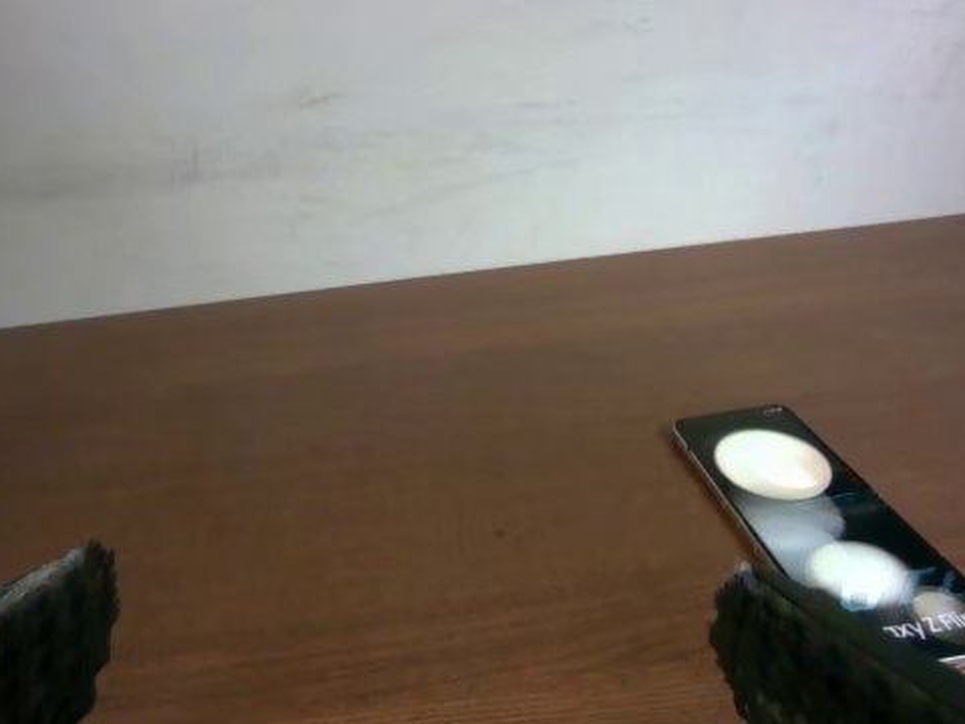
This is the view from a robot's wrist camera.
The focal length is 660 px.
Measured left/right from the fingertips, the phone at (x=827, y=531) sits 18.6cm to the right.
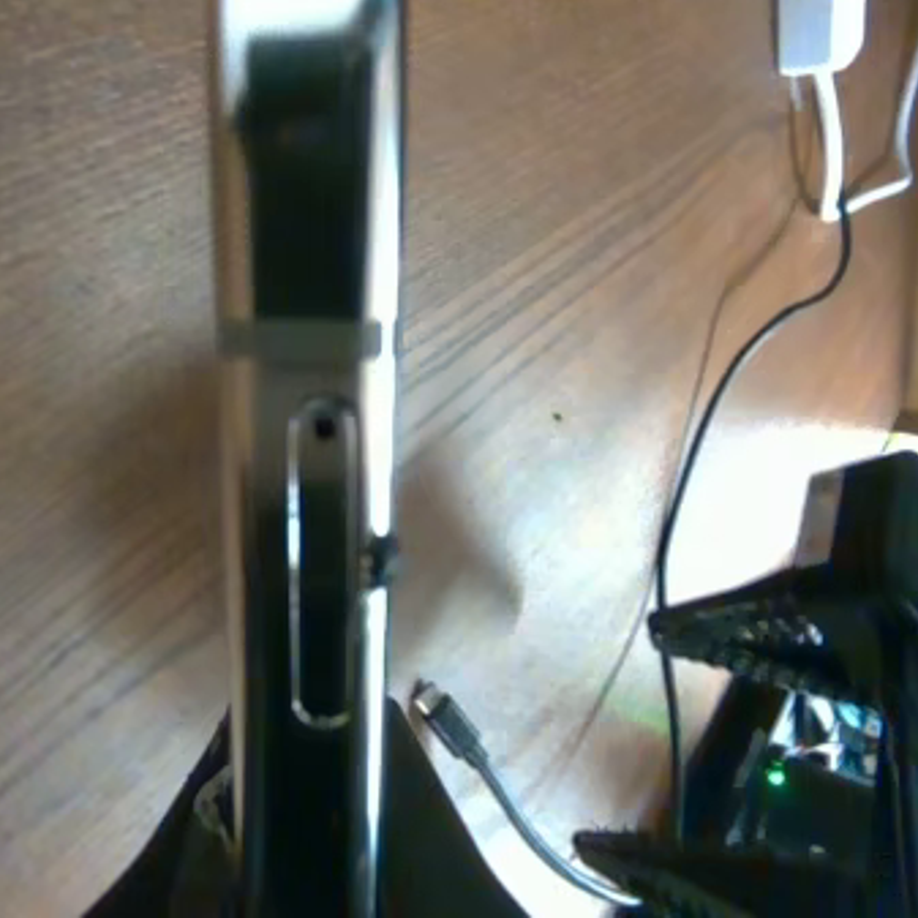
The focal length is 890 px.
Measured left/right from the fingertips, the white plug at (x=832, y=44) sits 23.2cm to the right.
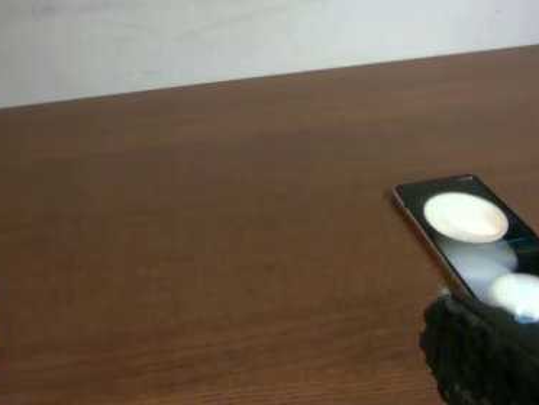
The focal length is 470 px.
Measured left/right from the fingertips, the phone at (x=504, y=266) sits 18.6cm to the right.
